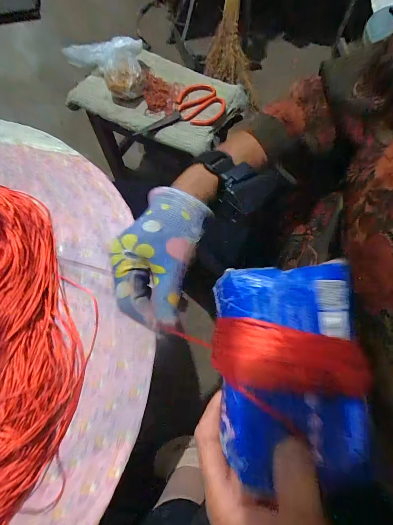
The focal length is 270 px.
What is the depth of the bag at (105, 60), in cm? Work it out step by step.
Edges: (61, 50), (142, 50)
Actual size ≈ 17.0 cm
Apparent size = 142 - 61 = 81 px
Distance = focal length · actual size / apparent size = 270 · 17.0 / 81 = 56.7 cm
